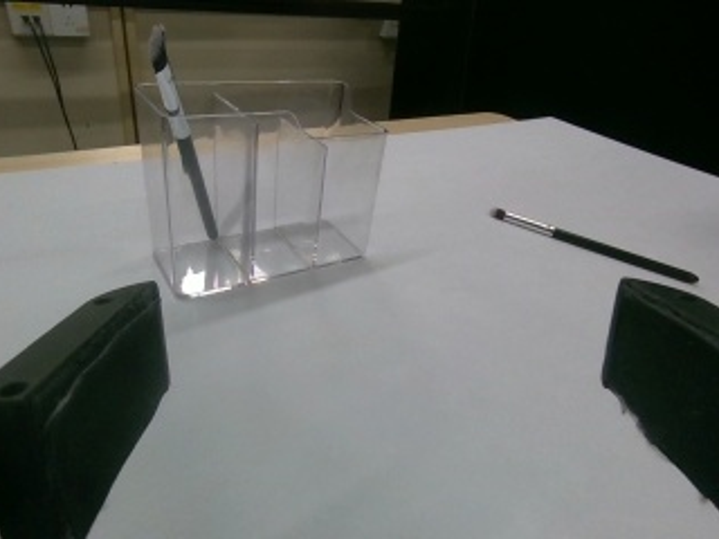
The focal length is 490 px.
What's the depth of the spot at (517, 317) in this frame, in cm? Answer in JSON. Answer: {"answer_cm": 29}
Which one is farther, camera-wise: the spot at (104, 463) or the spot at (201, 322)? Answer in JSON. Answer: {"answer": "spot at (201, 322)"}
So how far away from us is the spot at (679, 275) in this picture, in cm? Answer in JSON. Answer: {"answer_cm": 36}
